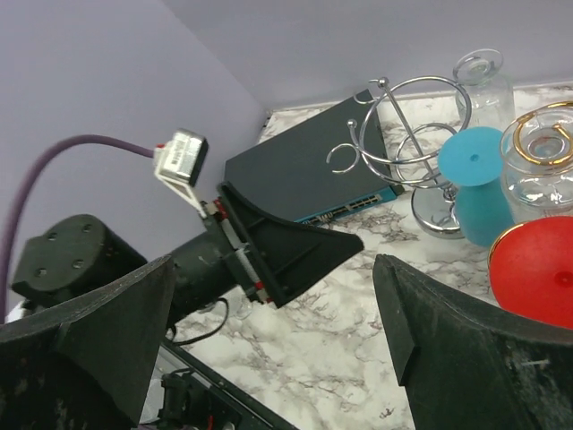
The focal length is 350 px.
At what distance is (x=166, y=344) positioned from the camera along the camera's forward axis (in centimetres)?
88.1

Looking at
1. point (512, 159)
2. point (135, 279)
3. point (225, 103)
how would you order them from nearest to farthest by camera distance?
point (135, 279), point (512, 159), point (225, 103)

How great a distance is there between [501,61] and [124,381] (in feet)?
1.642

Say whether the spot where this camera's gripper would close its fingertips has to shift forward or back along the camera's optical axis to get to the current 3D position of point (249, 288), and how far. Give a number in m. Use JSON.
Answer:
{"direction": "forward", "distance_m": 0.127}

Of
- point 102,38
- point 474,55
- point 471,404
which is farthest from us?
point 102,38

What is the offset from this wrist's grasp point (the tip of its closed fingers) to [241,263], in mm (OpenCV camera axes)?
(-32, 17, 127)

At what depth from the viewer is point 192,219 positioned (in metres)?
0.975

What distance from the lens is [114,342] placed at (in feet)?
0.321

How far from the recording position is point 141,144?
0.843 metres

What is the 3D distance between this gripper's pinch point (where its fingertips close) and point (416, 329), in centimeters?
6.4

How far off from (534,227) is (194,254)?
240 millimetres

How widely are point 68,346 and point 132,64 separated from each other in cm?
88.1

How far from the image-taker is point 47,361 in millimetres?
71

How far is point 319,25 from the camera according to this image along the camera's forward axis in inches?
28.73

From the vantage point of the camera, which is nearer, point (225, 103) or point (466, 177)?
point (466, 177)

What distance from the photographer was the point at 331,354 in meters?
0.624

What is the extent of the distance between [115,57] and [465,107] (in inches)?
28.66

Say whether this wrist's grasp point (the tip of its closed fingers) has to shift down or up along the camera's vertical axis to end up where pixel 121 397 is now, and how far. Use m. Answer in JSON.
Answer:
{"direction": "down", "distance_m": 0.033}

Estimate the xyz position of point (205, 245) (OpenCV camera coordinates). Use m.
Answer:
(-0.069, 0.022, 0.287)

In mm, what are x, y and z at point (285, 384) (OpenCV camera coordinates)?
(-8, 310, 648)

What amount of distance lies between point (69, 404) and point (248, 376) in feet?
2.242

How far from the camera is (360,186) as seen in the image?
701 millimetres

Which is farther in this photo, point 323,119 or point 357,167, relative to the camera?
point 323,119

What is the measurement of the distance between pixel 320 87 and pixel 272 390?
2.359ft

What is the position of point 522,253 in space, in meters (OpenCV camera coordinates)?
(0.144, 0.022, 0.214)

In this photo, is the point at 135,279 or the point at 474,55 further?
the point at 474,55

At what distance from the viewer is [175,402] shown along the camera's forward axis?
0.616 m
